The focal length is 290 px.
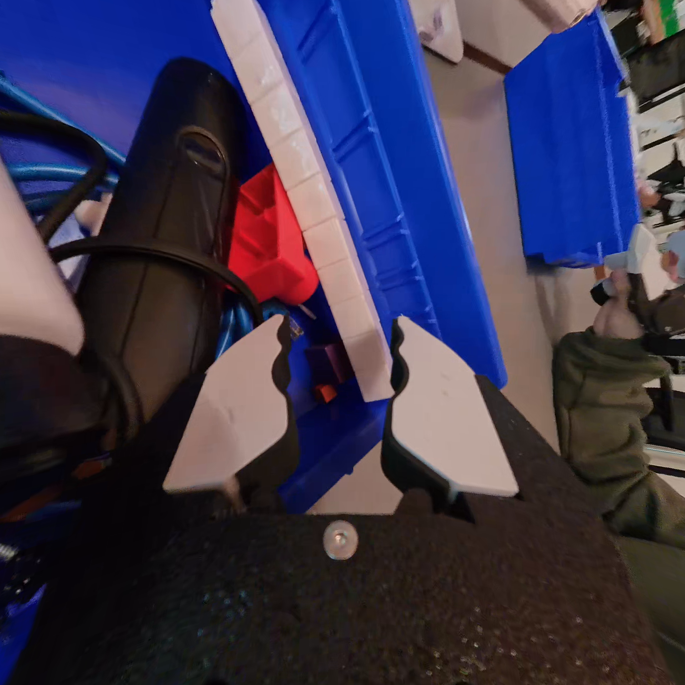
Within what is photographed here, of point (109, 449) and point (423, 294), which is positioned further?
point (423, 294)

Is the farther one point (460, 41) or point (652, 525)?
point (652, 525)

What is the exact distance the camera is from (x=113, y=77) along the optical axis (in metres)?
0.133

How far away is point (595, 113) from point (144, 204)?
491 mm

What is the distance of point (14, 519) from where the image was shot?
8.7 cm

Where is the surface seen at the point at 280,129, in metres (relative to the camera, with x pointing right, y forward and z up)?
(-0.029, 0.133, 0.099)

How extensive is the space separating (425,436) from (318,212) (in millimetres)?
115

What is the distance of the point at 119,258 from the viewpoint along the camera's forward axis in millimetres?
93

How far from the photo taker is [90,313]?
0.280ft

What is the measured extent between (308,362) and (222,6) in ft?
0.571

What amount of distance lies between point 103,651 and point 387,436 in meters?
0.058

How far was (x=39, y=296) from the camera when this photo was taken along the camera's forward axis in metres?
0.062

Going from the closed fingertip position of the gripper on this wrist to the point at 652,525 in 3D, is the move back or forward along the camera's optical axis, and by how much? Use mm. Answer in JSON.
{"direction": "forward", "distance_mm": 261}

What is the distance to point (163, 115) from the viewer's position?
120 mm

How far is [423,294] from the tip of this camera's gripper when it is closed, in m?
0.044

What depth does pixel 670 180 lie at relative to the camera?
2080 mm

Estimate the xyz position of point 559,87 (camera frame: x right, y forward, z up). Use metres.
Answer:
(0.275, 0.365, 0.324)

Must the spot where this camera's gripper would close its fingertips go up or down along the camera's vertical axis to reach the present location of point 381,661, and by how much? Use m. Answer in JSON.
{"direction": "down", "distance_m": 0.052}

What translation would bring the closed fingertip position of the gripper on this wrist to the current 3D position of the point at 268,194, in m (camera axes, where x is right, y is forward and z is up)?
(-0.038, 0.007, 0.067)

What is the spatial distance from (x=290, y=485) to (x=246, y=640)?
9.1 cm

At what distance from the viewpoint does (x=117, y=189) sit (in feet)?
0.350

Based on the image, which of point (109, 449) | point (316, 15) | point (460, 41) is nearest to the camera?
point (109, 449)

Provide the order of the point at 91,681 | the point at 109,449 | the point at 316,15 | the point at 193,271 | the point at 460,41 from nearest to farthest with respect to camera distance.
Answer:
the point at 91,681 → the point at 109,449 → the point at 193,271 → the point at 316,15 → the point at 460,41

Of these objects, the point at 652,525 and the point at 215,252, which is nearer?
the point at 215,252

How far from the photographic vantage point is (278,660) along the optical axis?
3.7 centimetres

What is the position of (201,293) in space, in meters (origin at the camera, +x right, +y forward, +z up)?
(-0.052, 0.106, 0.018)

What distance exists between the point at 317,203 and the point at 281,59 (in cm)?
7.0
